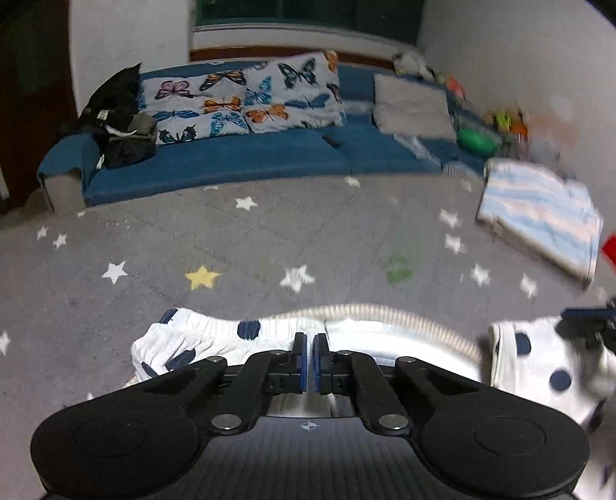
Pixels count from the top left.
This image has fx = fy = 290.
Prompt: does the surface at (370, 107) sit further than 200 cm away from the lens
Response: no

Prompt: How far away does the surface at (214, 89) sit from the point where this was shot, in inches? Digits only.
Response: 49.3

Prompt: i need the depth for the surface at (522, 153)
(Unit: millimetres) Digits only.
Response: 1266

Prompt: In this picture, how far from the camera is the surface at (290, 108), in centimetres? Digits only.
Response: 141.3

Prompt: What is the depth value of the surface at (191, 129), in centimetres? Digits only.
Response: 121.1

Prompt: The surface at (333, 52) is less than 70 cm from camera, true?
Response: no

